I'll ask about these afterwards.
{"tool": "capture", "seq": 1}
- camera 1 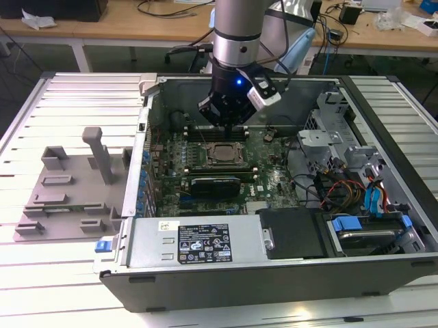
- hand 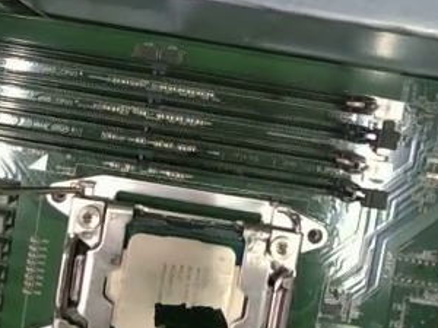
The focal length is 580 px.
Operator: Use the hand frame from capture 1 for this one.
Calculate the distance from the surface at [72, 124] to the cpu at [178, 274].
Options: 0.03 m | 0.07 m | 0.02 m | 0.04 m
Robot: 0.07 m
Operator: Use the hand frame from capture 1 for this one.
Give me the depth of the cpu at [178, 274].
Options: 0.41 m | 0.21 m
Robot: 0.21 m
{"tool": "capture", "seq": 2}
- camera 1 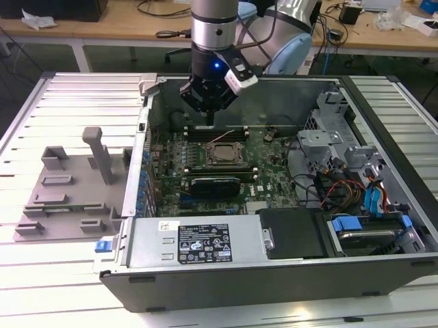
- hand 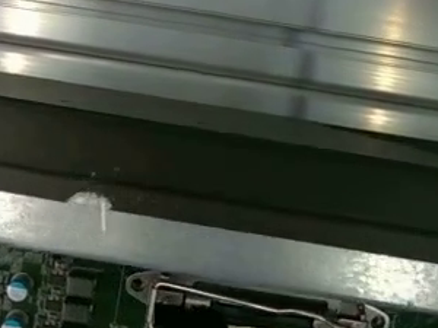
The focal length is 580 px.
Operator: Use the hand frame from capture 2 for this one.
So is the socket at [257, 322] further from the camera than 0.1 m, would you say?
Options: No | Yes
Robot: Yes
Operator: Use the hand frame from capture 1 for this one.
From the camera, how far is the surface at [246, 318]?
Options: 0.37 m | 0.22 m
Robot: 0.22 m
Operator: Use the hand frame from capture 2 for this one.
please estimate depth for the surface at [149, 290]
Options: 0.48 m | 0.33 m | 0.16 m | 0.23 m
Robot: 0.23 m
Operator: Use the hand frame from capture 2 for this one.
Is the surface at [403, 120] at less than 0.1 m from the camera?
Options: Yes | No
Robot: No
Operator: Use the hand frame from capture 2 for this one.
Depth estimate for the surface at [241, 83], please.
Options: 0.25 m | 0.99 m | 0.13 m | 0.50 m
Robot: 0.25 m
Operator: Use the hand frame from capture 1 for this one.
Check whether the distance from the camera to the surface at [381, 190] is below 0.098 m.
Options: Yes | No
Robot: No
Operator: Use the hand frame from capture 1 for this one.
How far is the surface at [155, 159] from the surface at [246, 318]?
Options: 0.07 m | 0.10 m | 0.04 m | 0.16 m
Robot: 0.07 m
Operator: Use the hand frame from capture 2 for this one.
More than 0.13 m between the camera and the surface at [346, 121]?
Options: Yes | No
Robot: Yes
